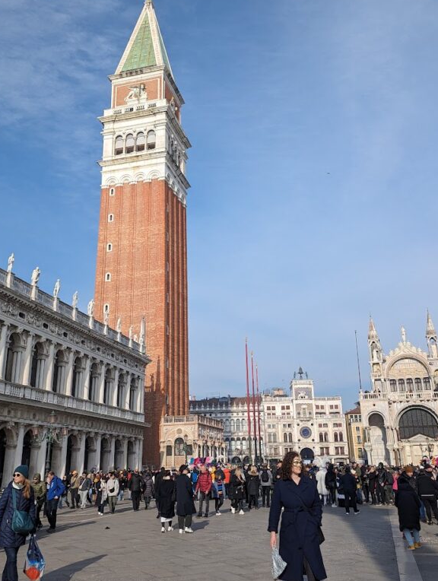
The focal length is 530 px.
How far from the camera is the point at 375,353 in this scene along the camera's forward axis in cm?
6495

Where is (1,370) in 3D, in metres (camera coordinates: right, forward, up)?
(-10.83, 26.79, -3.99)

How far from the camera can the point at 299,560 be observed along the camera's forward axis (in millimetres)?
5757

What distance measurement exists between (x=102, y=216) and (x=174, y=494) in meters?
47.3

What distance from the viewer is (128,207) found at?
2261 inches

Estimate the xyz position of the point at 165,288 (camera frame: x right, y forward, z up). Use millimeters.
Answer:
(-5457, 54356, 222)

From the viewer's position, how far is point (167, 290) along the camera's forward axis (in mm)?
55203

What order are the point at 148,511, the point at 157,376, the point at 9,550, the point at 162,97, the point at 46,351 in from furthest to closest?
the point at 162,97 > the point at 157,376 > the point at 46,351 > the point at 148,511 > the point at 9,550

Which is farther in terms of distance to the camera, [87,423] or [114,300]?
[114,300]

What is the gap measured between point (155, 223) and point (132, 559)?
4772 cm

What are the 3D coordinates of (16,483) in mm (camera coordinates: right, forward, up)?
(-2791, 7423, -2650)

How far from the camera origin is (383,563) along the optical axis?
9425 mm

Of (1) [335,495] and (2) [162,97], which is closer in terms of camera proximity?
(1) [335,495]

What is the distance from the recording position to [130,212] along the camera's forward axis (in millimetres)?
57210

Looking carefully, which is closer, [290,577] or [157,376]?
[290,577]

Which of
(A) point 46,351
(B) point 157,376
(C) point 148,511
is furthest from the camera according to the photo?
(B) point 157,376

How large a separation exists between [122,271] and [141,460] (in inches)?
762

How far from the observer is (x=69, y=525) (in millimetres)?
17042

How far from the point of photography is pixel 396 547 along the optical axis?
10677 millimetres

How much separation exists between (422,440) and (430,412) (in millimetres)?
3465

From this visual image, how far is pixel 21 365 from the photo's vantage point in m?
29.1

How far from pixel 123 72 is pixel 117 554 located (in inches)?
2436

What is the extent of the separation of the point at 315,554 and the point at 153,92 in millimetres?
62636
